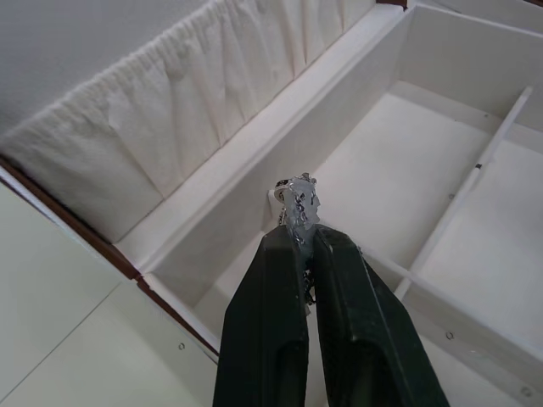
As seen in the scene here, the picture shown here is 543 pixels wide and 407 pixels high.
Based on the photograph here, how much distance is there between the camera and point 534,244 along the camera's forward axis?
0.571 ft

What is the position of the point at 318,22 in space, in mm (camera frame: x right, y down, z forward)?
(25, -97, 177)

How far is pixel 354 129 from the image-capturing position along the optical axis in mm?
221

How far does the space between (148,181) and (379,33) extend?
6.12 inches

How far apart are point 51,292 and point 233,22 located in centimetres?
18.3

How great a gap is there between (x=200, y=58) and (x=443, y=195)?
0.496 feet

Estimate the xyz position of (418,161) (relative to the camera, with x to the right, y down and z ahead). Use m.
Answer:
(0.091, -0.026, 0.205)

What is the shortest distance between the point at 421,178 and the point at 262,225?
0.10 meters

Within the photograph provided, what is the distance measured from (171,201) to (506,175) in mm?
190

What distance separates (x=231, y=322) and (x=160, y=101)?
0.10 meters

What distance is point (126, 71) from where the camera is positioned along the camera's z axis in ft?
0.38

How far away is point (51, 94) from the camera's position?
10.2 cm

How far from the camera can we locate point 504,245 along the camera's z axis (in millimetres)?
176

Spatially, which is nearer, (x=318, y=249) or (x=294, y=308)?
(x=294, y=308)

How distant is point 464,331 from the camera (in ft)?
0.47

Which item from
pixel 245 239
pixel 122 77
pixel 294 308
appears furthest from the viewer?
pixel 245 239

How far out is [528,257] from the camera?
0.562ft

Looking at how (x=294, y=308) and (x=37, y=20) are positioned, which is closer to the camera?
(x=294, y=308)

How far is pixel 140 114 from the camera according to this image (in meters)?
0.12

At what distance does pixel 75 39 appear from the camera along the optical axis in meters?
0.10

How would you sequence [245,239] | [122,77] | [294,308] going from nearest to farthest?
1. [294,308]
2. [122,77]
3. [245,239]

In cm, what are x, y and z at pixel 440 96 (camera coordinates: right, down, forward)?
(11.6, -7.3, 22.5)

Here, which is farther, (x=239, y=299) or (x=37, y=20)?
(x=37, y=20)
